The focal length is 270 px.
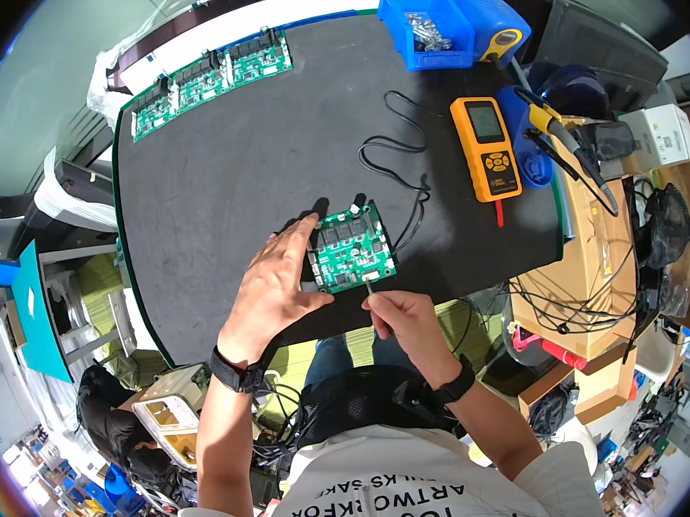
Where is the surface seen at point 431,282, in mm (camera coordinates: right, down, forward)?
(115, 32, 336)

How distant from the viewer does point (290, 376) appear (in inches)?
47.26

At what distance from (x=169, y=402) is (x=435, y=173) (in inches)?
38.72

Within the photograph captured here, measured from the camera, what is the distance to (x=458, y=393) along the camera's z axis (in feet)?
0.827

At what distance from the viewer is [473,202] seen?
0.320 metres

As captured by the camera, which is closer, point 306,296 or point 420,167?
point 306,296

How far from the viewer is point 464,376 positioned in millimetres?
259

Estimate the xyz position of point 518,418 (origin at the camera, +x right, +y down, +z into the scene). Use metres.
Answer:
(0.211, 0.197, 0.228)

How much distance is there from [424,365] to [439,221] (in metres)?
0.180

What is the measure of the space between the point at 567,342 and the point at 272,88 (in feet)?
2.638

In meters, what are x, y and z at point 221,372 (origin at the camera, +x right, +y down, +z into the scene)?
(-0.118, 0.107, 0.215)

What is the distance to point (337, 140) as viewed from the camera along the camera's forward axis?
0.311 metres

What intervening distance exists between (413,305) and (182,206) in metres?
0.329

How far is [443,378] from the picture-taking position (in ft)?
0.840

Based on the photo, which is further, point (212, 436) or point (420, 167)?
point (420, 167)

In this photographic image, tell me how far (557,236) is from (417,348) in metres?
0.298

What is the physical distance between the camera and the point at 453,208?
1.057 ft

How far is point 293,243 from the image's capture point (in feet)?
0.858

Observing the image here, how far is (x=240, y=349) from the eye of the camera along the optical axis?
22.2 cm

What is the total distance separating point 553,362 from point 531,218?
32.78 inches
